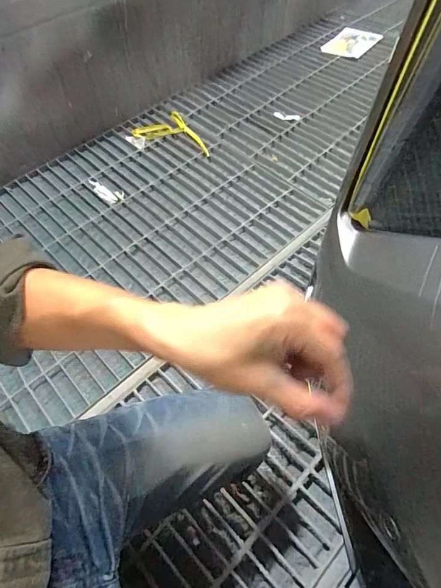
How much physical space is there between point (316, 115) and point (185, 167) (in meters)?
0.607

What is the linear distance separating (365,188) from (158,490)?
0.466 metres

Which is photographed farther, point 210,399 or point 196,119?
point 196,119

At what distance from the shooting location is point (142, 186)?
1.317m

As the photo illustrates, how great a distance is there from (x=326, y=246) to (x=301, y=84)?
4.866 feet

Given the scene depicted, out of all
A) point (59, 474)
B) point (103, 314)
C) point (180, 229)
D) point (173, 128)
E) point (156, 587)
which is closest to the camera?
point (103, 314)

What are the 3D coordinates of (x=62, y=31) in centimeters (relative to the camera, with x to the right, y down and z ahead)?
(-50.4, -83.6, 112.4)

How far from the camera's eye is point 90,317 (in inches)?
11.14

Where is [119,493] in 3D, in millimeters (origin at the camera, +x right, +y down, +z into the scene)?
(-134, 266, 477)

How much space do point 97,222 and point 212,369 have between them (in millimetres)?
1094

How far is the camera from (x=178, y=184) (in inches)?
52.67

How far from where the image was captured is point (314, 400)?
0.774 ft

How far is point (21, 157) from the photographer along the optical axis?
1.248m

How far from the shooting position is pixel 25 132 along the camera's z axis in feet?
3.982

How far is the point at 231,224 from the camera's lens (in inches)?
48.68

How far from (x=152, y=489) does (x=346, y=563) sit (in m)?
0.418

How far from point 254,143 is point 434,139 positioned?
47.44 inches

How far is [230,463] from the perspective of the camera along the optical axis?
0.522 metres

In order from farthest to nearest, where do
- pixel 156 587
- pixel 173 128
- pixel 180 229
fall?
pixel 173 128 > pixel 180 229 > pixel 156 587

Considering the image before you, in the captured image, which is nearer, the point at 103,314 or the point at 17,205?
the point at 103,314

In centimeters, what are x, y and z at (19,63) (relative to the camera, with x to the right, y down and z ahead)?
(-62.2, -71.4, 109.0)

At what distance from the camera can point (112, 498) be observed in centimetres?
47.6

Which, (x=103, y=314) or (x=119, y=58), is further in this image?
(x=119, y=58)
